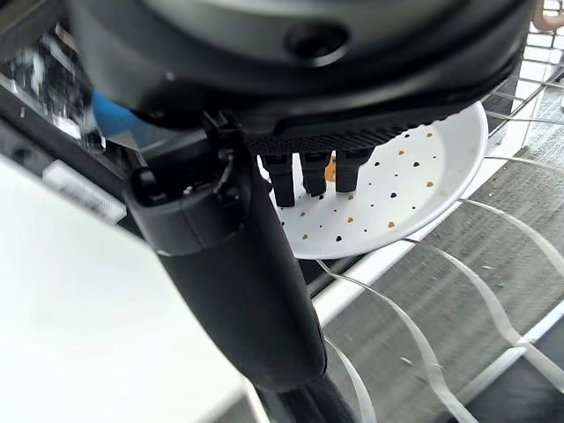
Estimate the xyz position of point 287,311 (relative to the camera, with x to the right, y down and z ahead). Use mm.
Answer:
(2, 26, 76)

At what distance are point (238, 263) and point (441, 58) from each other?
0.187 ft

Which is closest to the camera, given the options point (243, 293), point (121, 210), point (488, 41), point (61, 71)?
point (488, 41)

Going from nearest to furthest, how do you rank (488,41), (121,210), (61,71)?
(488,41)
(61,71)
(121,210)

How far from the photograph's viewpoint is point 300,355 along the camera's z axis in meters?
0.09

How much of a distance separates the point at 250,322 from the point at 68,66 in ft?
0.65

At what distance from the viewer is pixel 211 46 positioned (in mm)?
42

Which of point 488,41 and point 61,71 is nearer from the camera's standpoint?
point 488,41

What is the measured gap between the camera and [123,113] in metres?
0.06

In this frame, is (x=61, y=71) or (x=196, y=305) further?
(x=61, y=71)

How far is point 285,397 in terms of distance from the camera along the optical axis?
131mm

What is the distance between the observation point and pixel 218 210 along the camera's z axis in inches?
2.28

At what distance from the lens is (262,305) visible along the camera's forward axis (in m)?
0.07

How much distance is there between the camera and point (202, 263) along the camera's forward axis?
0.206 ft

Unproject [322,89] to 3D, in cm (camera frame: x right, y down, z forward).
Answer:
(0.7, -2.4, 4.9)

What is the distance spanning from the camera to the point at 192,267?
6.3cm

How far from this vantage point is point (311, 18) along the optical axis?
40mm

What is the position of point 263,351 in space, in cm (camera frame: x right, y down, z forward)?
(-0.5, 3.9, 7.8)

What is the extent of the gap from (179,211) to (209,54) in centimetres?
3.0

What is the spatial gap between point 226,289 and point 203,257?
1.1 centimetres

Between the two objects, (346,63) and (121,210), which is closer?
(346,63)

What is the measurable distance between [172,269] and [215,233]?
1.6 cm

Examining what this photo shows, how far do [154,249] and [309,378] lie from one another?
6.9 cm
